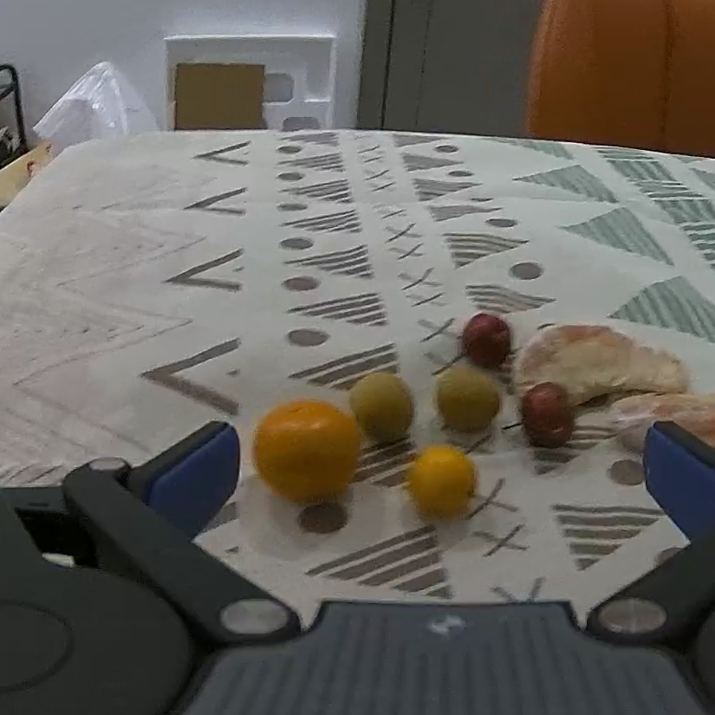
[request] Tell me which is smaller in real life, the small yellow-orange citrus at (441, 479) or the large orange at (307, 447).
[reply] the small yellow-orange citrus
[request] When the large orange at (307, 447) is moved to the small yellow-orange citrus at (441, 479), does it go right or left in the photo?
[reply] right
